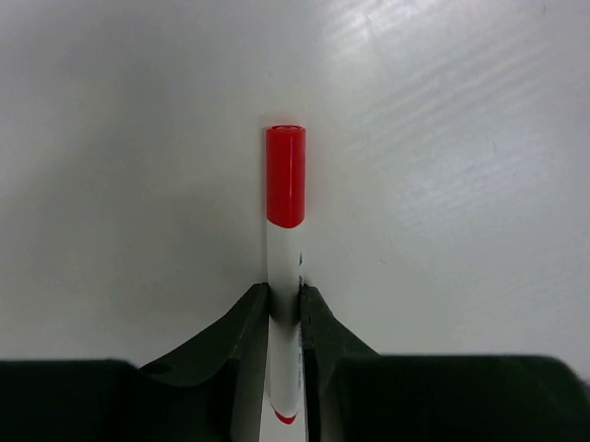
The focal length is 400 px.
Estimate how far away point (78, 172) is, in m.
0.12
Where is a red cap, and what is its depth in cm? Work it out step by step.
Location: (286, 139)
Opposite edges: (285, 125), (285, 227)
Apparent span = 227 - 125 = 102 px
Actual span ~ 3.2 cm
Depth = focal length * actual span / apparent span = 400 * 3.2 / 102 = 12.5 cm
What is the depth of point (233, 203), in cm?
13.1
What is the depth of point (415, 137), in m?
0.12
